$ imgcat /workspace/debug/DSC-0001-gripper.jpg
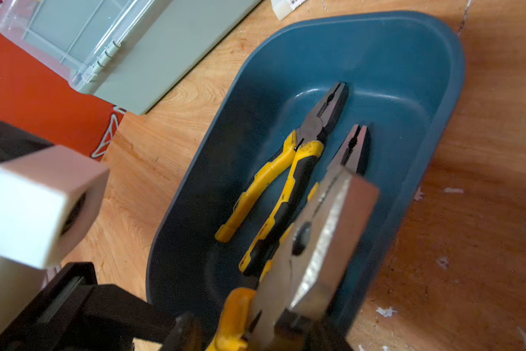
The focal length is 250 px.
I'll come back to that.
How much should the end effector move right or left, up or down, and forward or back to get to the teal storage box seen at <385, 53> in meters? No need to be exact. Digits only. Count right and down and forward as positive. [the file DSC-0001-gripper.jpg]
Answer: [0.09, -0.09, 0.13]
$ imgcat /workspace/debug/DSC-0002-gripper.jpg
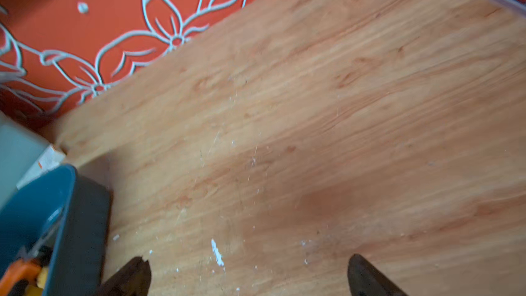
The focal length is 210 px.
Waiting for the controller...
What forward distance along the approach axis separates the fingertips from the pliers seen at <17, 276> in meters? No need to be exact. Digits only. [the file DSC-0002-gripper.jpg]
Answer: 0.10
